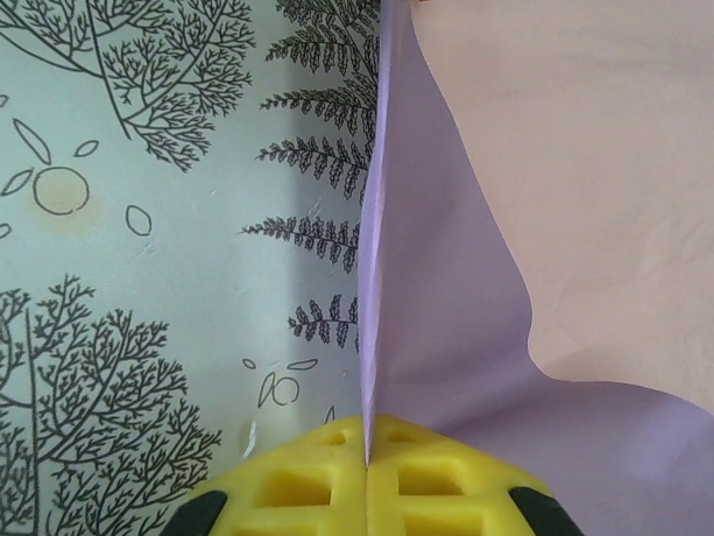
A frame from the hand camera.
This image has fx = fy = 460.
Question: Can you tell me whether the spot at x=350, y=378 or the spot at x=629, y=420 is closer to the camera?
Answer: spot at x=350, y=378

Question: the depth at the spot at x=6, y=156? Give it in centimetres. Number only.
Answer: 8.0

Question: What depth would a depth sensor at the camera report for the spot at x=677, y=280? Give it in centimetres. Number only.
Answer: 18.1

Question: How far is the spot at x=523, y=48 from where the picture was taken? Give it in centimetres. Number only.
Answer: 15.7

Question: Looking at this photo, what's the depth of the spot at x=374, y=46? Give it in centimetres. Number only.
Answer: 12.5

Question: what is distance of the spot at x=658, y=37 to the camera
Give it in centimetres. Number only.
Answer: 20.9

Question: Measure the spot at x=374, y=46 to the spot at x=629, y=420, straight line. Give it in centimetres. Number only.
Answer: 14.5

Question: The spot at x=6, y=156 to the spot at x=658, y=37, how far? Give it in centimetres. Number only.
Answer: 25.7

